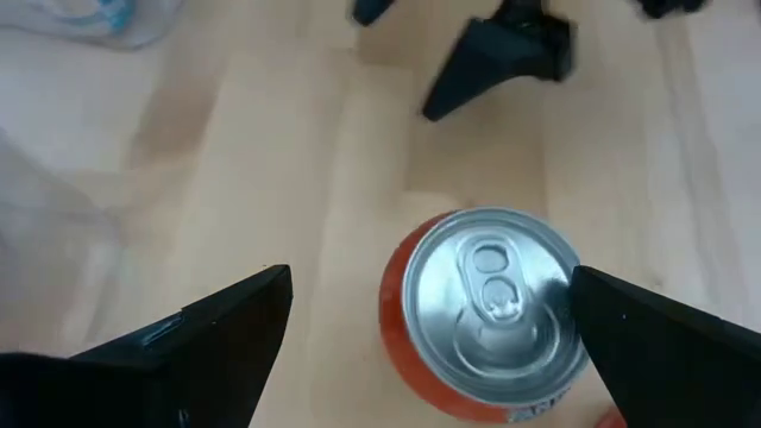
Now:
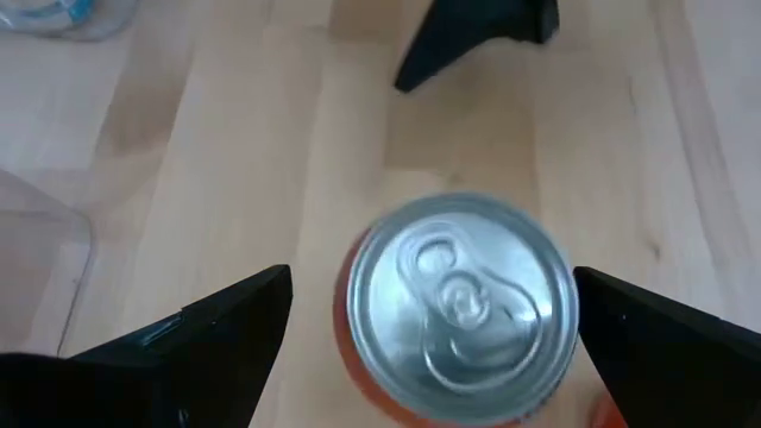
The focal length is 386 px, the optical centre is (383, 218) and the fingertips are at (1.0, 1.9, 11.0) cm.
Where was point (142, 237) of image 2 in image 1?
[169, 243]
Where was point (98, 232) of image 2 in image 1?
[126, 237]
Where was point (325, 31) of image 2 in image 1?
[353, 54]
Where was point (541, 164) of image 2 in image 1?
[551, 192]
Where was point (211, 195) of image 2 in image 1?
[237, 206]
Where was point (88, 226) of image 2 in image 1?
[117, 230]
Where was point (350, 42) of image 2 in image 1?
[377, 66]
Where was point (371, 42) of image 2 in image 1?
[397, 66]
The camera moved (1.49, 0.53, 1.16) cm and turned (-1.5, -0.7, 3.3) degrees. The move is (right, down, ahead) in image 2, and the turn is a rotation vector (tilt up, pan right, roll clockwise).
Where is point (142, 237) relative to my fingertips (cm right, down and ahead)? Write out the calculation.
In image 1: (169, 243)
Lens distortion: small
Without the rotation = (169, 243) rotated by (1.5, 0.7, -3.3) degrees = (177, 245)
Disparity in x = 177 − 142 = 35 px
Pixels from centre = 177 − 383 = -206 px
Depth = (focal length × move right − pixels from centre × move ahead) ÷ disparity = (386 × 1.49 − (-206) × 1.16) ÷ 35 = (575.14 − (-238.96)) ÷ 35 = 814.1 ÷ 35 = 23.3 cm
Right of the camera ≈ -14.7 cm
Down from the camera ≈ 1.1 cm
Offset = (right, down, depth) − fingertips = (-14.7, 1.1, 23.3) − (1.0, 1.9, 11.0) = (-15.7, -0.8, 12.3) cm
Between the fingers? no
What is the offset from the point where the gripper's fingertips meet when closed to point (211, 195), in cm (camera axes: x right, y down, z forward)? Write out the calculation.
In image 1: (237, 206)
Lens distortion: small
Without the rotation = (237, 206) rotated by (1.5, 0.7, -3.3) degrees = (242, 204)
Disparity in x = 242 − 211 = 31 px
Pixels from centre = 242 − 383 = -141 px
Depth = (focal length × move right − pixels from centre × move ahead) ÷ disparity = (386 × 1.49 − (-141) × 1.16) ÷ 31 = (575.14 − (-163.56)) ÷ 31 = 738.7 ÷ 31 = 23.8 cm
Right of the camera = (x − centre x) × depth ÷ focal length = (211 − 383) × 23.8 ÷ 386 = -10.6 cm
Down from the camera = (y − centre y) × depth ÷ focal length = (195 − 218) × 23.8 ÷ 386 = -1.4 cm
Offset = (right, down, depth) − fingertips = (-10.6, -1.4, 23.8) − (1.0, 1.9, 11.0) = (-11.6, -3.3, 12.8) cm
Between the fingers? no
